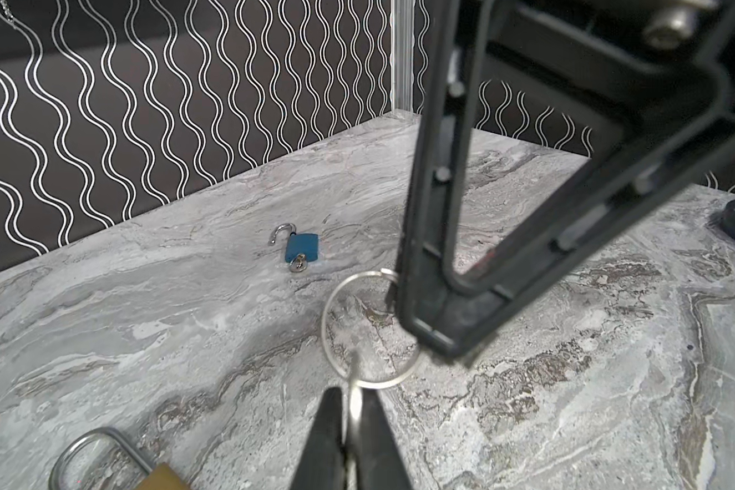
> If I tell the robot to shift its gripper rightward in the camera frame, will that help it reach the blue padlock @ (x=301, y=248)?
no
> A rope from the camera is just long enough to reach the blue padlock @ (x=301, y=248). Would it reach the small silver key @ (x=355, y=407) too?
yes
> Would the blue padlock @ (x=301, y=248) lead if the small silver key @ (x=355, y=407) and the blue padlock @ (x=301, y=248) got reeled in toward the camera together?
no
